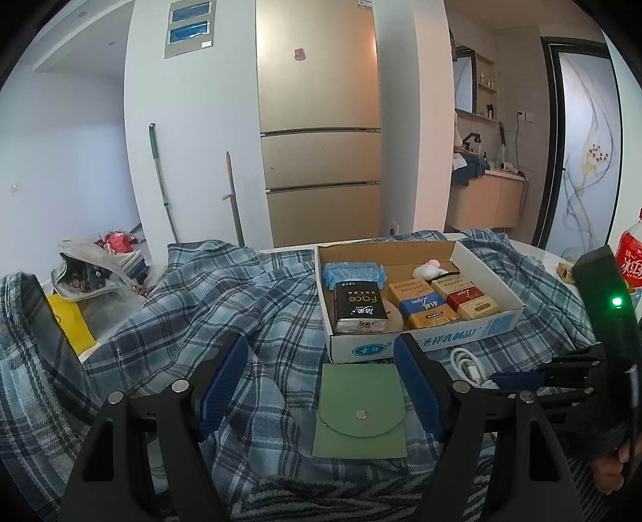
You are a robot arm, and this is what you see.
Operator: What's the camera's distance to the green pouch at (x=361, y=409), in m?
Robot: Roughly 0.174 m.
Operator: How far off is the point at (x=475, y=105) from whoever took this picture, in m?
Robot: Around 1.357 m.
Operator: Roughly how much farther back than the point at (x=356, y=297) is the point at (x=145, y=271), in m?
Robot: My estimate is 0.136 m.
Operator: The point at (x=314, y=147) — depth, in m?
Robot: Maybe 0.943 m.
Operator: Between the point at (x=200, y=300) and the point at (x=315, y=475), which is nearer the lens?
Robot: That's the point at (x=315, y=475).
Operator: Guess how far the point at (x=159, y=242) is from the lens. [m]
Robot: About 1.469 m.
